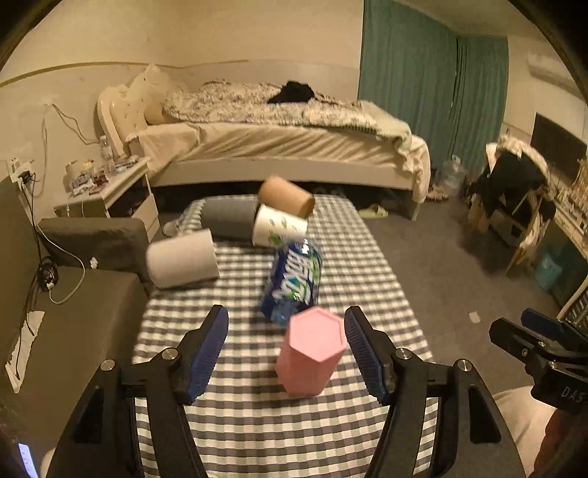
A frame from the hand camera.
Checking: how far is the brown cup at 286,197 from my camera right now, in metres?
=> Roughly 0.401 metres.
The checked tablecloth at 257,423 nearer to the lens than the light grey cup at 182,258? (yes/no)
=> yes
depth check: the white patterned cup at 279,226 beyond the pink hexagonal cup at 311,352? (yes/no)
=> yes
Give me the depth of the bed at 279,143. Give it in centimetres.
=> Somewhere near 113.9 centimetres.
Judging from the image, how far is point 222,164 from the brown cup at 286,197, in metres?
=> Approximately 0.925 metres.
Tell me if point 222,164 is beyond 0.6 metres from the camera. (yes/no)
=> yes
